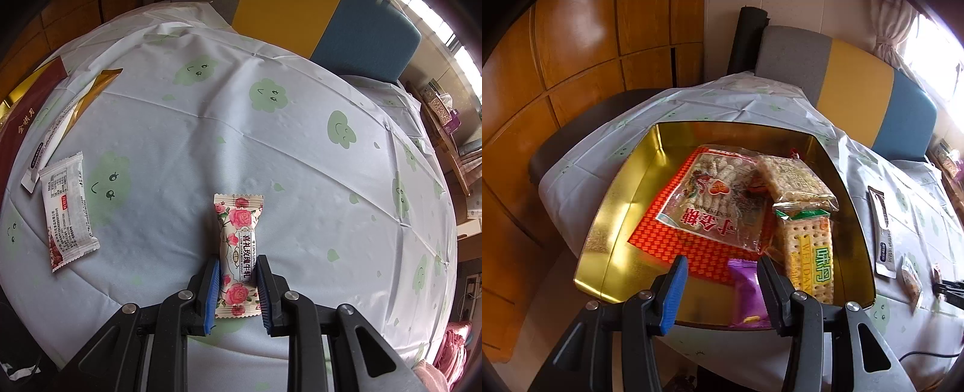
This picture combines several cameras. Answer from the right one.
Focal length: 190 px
### How far away does the gold tin @ (624,205) sit from the point where this was shot?
215mm

### how far away is the spot at (615,129) from the camera in this shot
369mm

### Estimate how far from the lens the purple candy @ (747,298) is.
133mm

